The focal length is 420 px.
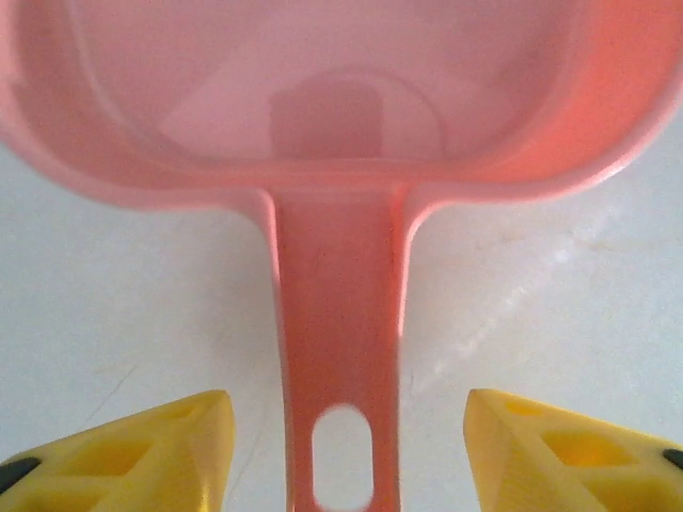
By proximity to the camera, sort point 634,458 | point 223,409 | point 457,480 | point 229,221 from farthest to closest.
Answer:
point 457,480 > point 229,221 > point 223,409 > point 634,458

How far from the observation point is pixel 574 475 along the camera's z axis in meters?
0.062

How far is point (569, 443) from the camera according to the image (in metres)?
0.072

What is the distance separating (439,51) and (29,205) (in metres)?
0.111

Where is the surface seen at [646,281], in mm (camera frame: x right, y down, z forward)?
(87, 7, 119)

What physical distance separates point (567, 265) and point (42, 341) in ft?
0.486

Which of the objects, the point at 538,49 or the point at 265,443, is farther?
the point at 265,443

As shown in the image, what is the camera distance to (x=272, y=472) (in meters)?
0.129

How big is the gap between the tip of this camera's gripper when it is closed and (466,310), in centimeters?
4.6

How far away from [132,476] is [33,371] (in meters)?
0.079

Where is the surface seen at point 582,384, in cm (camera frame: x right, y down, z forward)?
(7.3, 3.9, 12.6)

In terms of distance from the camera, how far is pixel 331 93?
0.340 feet

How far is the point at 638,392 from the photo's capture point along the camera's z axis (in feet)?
0.418

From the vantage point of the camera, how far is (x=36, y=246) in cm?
10.9

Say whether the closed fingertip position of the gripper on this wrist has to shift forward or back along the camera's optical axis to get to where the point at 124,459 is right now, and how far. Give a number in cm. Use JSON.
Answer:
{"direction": "back", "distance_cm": 1.9}

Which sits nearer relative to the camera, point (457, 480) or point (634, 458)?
point (634, 458)

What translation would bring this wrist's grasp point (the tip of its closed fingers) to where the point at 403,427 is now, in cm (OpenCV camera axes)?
(1.7, 1.7, 3.3)

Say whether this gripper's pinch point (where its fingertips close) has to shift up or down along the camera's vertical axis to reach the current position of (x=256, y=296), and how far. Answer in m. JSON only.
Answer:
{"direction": "up", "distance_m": 0.024}

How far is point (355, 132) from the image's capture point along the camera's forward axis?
0.348ft

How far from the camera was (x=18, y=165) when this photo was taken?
0.104 meters

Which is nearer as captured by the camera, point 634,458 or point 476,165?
point 634,458

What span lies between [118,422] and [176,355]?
0.138 feet

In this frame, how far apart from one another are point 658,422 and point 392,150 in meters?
0.120

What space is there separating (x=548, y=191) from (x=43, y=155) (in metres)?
0.094

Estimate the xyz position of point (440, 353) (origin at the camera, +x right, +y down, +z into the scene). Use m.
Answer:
(0.028, 0.028, 0.121)

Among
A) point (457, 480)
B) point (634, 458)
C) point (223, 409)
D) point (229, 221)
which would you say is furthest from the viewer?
point (457, 480)

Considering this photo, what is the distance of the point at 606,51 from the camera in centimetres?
9.9
